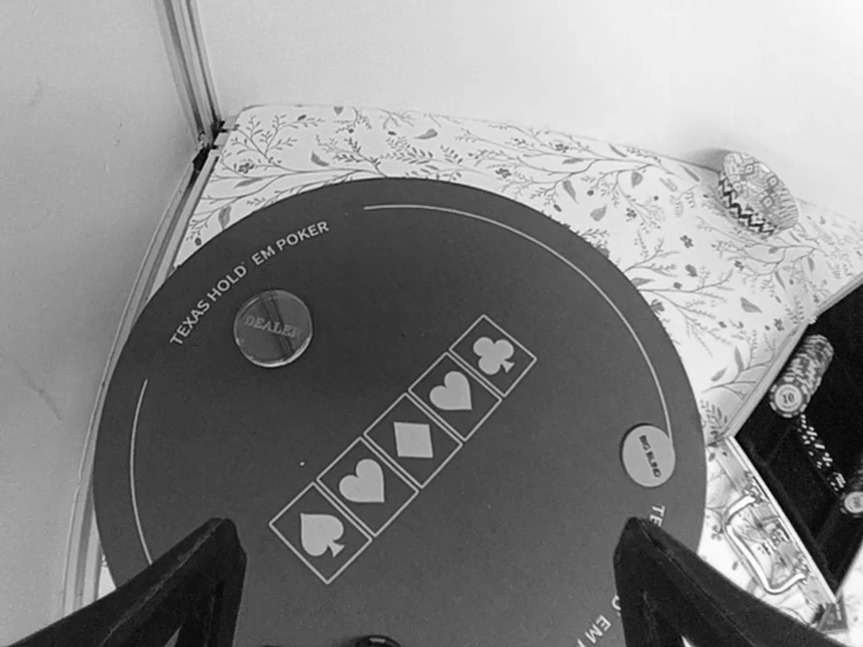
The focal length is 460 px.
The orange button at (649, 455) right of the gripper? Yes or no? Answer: Yes.
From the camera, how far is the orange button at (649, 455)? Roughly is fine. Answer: Approximately 12 inches.
